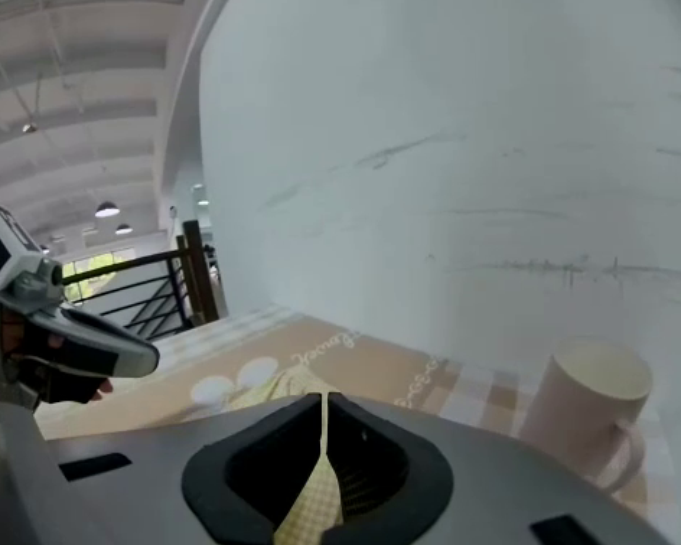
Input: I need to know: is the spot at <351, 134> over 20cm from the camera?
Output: yes
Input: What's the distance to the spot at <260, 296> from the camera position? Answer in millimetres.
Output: Close to 691mm.
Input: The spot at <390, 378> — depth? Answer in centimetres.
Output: 25.4cm from the camera.
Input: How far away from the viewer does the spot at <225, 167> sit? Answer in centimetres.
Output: That's 70.8cm.
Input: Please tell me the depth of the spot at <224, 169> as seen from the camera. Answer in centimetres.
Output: Somewhere near 72.3cm.
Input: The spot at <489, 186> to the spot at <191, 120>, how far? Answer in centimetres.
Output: It's about 237.3cm.
